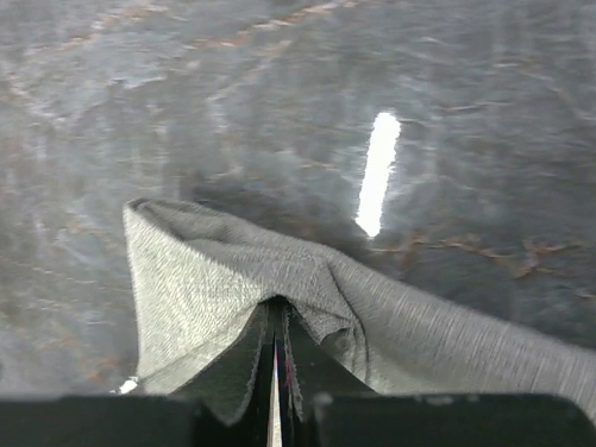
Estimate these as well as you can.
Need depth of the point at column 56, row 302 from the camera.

About 0.237 meters.

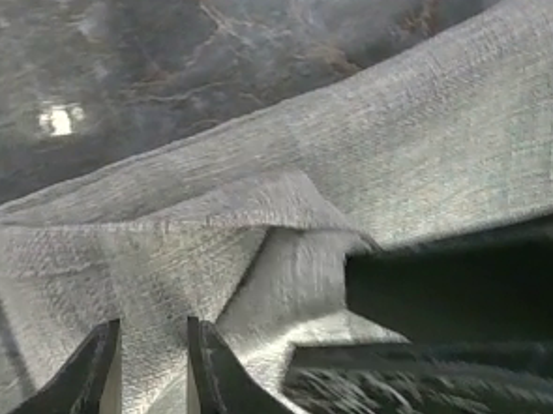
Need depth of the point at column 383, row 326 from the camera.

About 0.169 meters.

